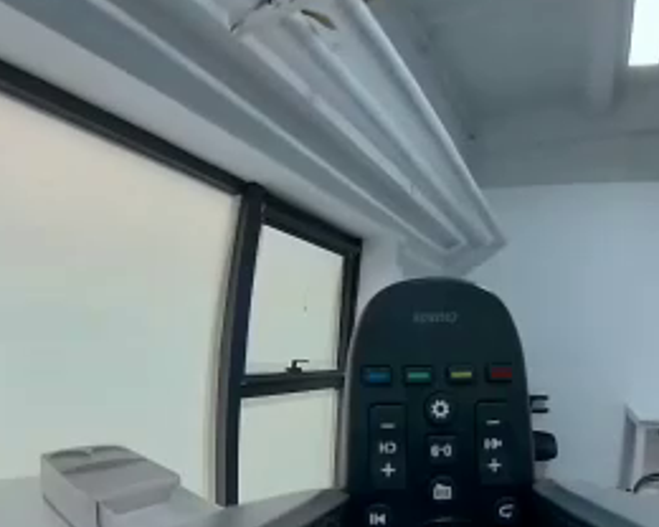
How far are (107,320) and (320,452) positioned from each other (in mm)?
1456

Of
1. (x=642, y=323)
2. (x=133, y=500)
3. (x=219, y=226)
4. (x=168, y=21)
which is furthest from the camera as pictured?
(x=642, y=323)

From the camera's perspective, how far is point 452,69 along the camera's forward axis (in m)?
2.759

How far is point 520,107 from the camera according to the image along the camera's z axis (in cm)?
300.1

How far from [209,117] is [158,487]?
1.063m

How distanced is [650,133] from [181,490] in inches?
141.20

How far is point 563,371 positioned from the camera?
233.3cm

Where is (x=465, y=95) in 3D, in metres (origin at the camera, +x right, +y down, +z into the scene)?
(1.094, -1.478, 3.021)

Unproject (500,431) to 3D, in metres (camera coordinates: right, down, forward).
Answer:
(0.039, 0.040, 0.079)

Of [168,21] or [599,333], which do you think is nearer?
[168,21]

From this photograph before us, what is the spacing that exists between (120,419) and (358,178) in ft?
4.968

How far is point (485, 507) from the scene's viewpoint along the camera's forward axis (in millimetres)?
76

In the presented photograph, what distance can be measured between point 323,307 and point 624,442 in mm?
2285

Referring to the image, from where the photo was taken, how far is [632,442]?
1.908 meters

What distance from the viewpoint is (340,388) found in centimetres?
234.9

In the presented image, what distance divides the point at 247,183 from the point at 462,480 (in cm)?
176.4

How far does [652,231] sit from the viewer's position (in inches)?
85.05

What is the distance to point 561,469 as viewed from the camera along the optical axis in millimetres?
2159

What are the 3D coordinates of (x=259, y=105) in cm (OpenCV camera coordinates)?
(-27.4, -59.0, 143.5)

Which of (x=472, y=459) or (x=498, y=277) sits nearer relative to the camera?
(x=472, y=459)

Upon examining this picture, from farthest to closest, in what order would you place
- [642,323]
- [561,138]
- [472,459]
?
[561,138]
[642,323]
[472,459]

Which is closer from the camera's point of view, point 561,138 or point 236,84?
point 236,84

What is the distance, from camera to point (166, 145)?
142.7 centimetres
